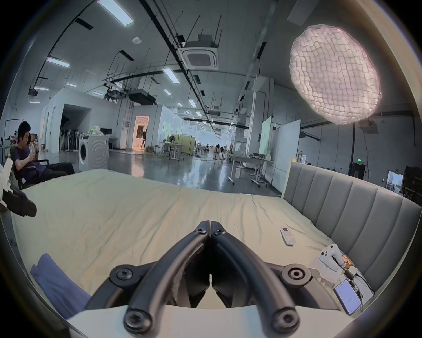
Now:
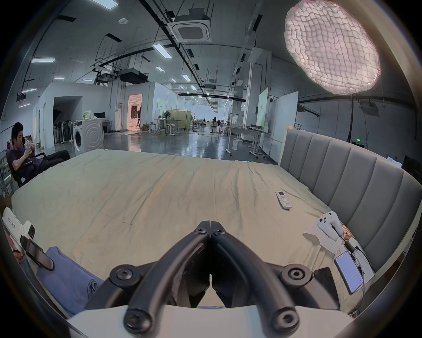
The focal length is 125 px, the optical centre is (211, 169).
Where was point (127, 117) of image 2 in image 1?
[132, 137]
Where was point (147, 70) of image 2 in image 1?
[155, 93]
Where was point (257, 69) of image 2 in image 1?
[260, 97]
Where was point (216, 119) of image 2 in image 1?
[219, 145]
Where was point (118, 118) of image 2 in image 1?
[124, 137]
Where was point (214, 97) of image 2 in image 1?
[218, 123]
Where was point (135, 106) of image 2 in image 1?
[141, 126]
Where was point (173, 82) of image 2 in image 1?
[179, 107]
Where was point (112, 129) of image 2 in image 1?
[117, 147]
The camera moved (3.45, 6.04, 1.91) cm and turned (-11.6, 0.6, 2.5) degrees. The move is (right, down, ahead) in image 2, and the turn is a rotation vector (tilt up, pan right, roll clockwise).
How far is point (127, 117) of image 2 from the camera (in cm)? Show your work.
Same point in image 1: (132, 137)
Lens distortion: too large to triangulate
Depth ≈ 592.6 cm
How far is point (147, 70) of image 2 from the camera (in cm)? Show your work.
Same point in image 1: (155, 93)
Lens distortion: too large to triangulate
Depth ≈ 512.8 cm
